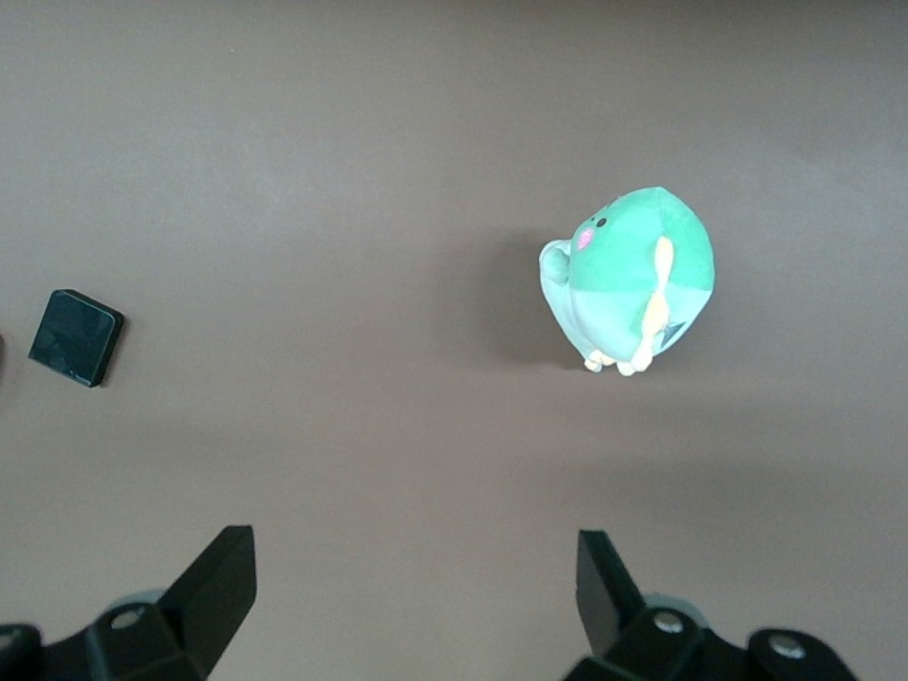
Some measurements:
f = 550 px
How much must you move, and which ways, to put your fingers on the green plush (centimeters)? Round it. right by 13 cm, then up by 7 cm, then forward by 23 cm
